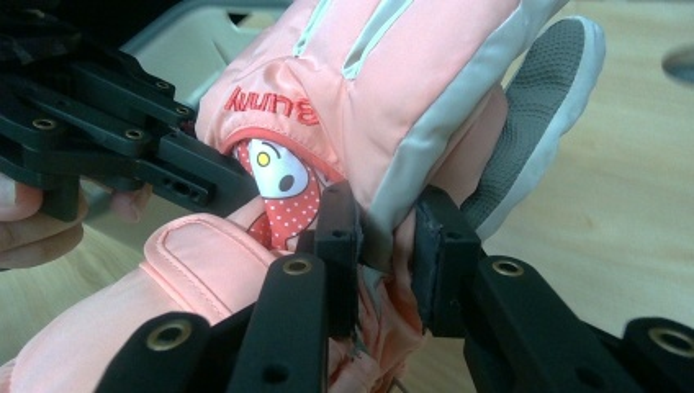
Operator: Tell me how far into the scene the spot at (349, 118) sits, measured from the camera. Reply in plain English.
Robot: I'd estimate 9 cm.
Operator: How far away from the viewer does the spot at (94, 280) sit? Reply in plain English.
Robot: I'd say 32 cm.
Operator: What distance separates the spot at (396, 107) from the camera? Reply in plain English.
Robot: That's 8 cm.
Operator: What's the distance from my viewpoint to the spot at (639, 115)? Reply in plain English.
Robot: Roughly 25 cm.
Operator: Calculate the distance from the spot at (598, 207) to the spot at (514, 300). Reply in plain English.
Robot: Somewhere around 21 cm.
